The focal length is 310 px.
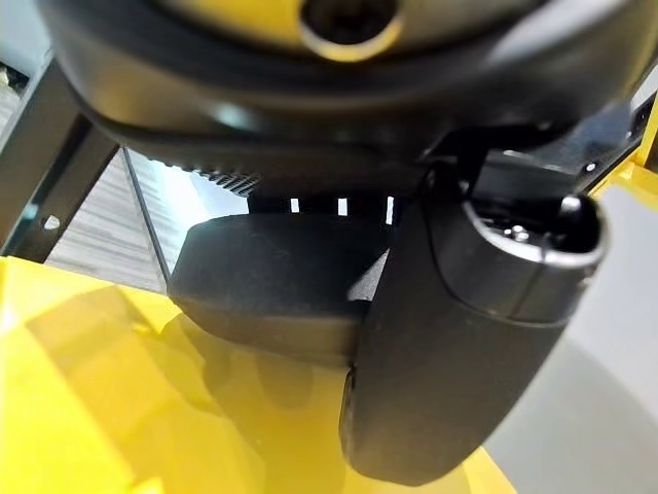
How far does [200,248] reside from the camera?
10.0 centimetres

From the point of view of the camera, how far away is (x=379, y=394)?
7.8cm

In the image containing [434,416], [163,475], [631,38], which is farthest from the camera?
[163,475]

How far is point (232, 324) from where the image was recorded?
0.094m

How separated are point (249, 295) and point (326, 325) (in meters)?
0.024

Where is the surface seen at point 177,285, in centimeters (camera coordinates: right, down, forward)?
(-5.3, 0.8, 10.0)

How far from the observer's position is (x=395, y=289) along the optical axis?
0.068m

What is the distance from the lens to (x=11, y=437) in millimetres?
86

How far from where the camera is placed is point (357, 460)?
0.095 metres

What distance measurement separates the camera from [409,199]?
0.240ft

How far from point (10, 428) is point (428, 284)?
12.3 centimetres

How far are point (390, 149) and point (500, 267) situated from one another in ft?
0.091

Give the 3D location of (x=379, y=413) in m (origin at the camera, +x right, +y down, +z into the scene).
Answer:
(0.009, 0.039, 0.081)

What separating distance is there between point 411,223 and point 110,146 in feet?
0.503

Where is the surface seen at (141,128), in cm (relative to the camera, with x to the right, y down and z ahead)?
(-3.6, -2.3, 5.5)

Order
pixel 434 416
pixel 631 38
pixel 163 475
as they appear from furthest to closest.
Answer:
pixel 163 475 > pixel 434 416 > pixel 631 38

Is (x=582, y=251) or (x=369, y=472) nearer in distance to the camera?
(x=582, y=251)

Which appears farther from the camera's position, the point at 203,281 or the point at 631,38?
the point at 203,281

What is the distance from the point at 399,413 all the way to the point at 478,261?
1.77 inches

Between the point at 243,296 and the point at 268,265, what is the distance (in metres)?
0.012

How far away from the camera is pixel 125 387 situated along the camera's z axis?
0.117 meters

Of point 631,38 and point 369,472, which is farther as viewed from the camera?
point 369,472

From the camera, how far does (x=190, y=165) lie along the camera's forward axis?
0.061 meters
